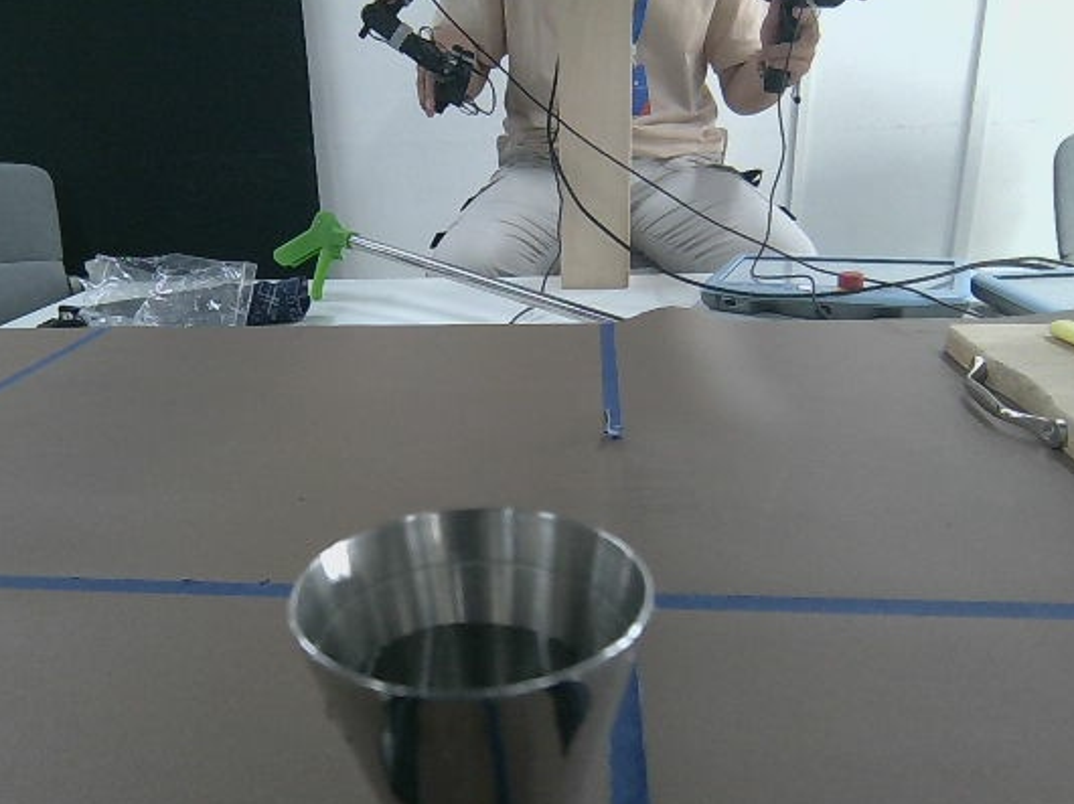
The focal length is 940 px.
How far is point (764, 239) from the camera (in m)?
1.444
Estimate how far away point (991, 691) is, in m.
0.283
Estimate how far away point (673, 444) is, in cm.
47.7
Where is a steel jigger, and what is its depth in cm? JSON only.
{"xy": [471, 634], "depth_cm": 14.7}
